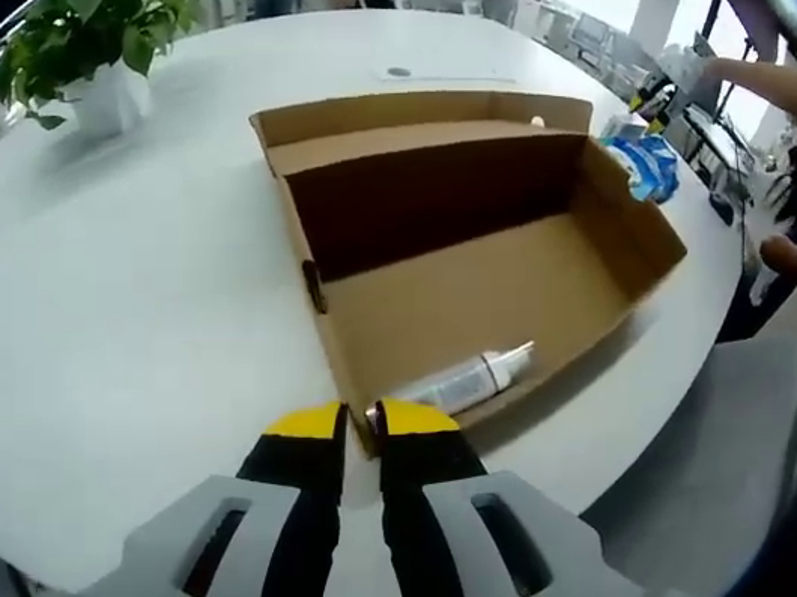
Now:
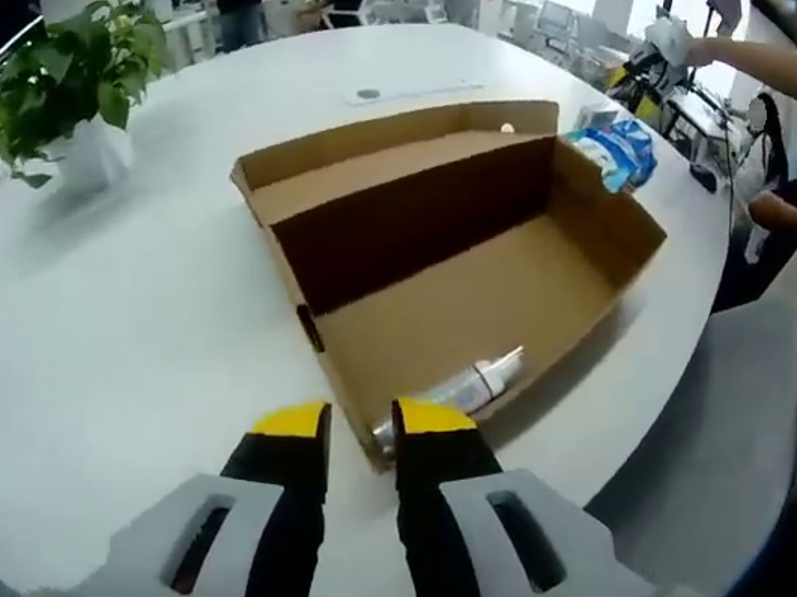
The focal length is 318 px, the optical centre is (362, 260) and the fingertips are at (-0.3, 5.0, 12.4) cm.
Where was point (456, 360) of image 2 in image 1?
[465, 346]
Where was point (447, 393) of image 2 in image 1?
[451, 379]
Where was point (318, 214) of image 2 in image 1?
[335, 172]
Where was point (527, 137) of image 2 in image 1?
[557, 131]
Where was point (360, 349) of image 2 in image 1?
[366, 319]
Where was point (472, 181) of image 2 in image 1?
[497, 166]
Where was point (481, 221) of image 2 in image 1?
[502, 210]
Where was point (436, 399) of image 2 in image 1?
[438, 385]
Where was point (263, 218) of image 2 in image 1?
[278, 169]
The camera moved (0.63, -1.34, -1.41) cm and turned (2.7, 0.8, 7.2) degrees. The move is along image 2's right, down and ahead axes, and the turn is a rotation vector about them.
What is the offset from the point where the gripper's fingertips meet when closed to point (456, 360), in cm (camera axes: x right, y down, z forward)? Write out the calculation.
Match in image 1: (465, 346)
Lens distortion: small
Corrected for the turn = (465, 346) rotated by (-2.7, -0.8, -7.2) degrees = (472, 348)
Disparity in x = 472 − 456 = 16 px
Pixels from centre = 472 − 362 = 110 px
Depth = (focal length × move right − pixels from centre × move ahead) ÷ disparity = (318 × 0.63 − 110 × (-1.41)) ÷ 16 = (200.34 − (-155.1)) ÷ 16 = 355.44 ÷ 16 = 22.2 cm
Right of the camera ≈ 7.0 cm
Down from the camera ≈ 7.5 cm
Offset = (right, down, depth) − fingertips = (7.0, 7.5, 22.2) − (-0.3, 5.0, 12.4) = (7.3, 2.5, 9.8) cm
Between the fingers? no
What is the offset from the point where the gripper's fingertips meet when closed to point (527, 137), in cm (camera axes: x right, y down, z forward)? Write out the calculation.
Match in image 1: (557, 131)
Lens distortion: too large to triangulate
Depth ≈ 25.9 cm
Right of the camera ≈ 15.8 cm
Down from the camera ≈ -11.7 cm
Offset = (right, down, depth) − fingertips = (15.8, -11.7, 25.9) − (-0.3, 5.0, 12.4) = (16.1, -16.7, 13.5) cm
Between the fingers? no
